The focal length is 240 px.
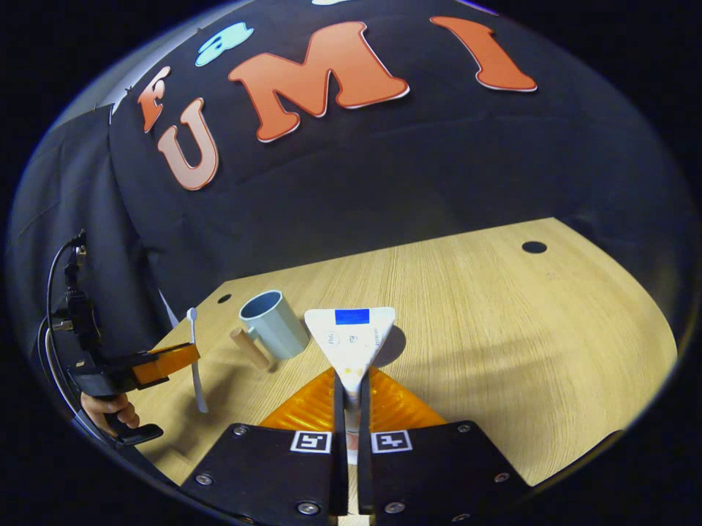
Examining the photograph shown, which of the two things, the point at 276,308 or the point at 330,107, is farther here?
the point at 330,107

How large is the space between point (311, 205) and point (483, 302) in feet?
1.51

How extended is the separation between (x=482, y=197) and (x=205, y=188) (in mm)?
773

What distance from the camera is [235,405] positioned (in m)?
0.23

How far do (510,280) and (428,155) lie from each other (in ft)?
1.06

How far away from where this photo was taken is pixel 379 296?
391 mm

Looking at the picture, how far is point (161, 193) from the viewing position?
652mm

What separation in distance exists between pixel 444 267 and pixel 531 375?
0.934 ft

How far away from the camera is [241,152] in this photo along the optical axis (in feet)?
1.68

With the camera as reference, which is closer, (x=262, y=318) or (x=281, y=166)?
(x=262, y=318)

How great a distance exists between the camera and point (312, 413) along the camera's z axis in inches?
3.35

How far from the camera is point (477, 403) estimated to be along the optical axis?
15.1 cm

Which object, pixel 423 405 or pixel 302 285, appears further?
pixel 302 285

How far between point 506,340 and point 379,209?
42.3cm

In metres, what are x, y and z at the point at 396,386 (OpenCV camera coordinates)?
(0.025, 0.076, 0.110)

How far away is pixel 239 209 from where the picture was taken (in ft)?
2.04

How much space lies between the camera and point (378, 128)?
41.6cm

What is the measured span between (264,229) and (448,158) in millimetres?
529

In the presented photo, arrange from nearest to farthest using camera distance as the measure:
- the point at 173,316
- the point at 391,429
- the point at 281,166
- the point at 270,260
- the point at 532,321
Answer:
the point at 391,429 → the point at 532,321 → the point at 281,166 → the point at 270,260 → the point at 173,316

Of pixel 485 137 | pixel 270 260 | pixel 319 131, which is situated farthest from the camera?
pixel 270 260

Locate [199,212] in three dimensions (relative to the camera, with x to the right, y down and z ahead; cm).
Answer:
(-51.4, -19.8, 66.4)

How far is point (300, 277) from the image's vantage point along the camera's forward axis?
60.6 centimetres

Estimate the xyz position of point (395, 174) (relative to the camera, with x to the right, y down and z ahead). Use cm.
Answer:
(9.7, -21.9, 47.6)
